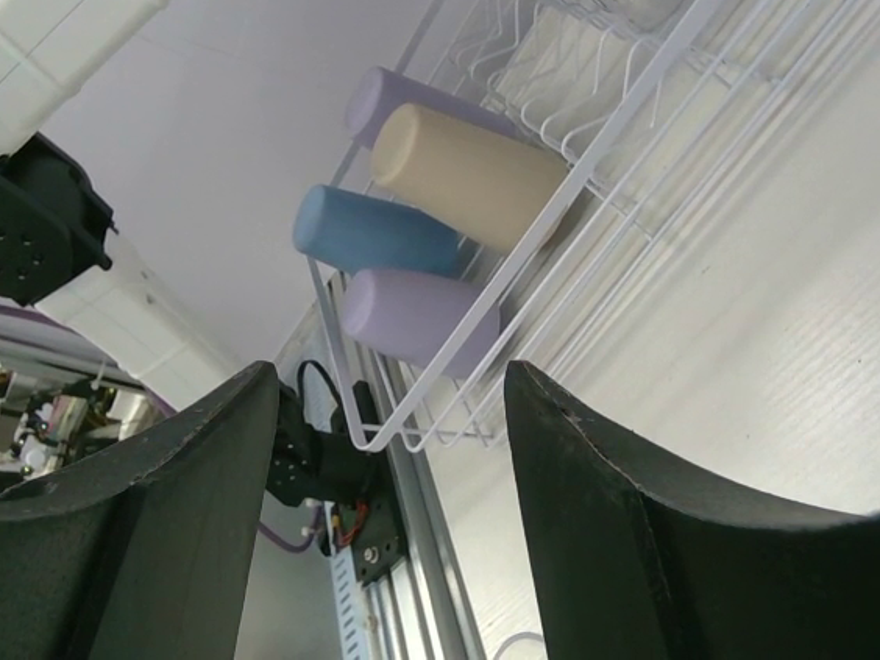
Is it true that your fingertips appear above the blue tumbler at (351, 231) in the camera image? no
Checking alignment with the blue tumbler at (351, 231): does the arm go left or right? left
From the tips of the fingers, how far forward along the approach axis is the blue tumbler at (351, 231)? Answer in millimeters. 279 mm
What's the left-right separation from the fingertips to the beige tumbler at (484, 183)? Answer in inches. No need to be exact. 2 in to the right
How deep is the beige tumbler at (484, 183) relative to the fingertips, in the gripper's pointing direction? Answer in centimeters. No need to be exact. 25 cm
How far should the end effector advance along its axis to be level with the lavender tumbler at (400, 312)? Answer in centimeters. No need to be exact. 19 cm
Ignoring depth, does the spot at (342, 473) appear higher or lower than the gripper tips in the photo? lower
